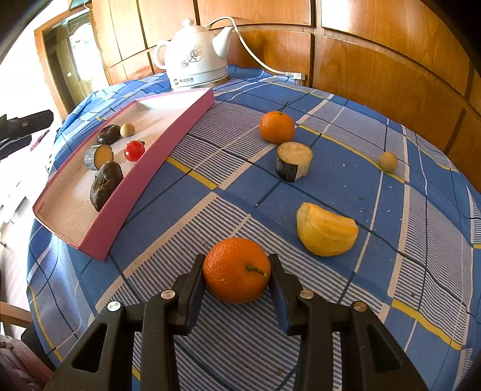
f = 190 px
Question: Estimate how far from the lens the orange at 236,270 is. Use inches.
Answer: That's 3.6 in.

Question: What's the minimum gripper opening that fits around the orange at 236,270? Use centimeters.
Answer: Somewhere near 3.7 cm.

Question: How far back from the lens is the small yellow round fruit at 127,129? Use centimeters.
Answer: It's 23.2 cm away.

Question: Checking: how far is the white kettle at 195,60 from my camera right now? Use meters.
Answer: It's about 0.294 m away.

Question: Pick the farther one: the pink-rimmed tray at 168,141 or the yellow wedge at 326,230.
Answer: The pink-rimmed tray is farther.

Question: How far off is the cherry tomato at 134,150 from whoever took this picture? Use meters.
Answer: Close to 0.182 m.

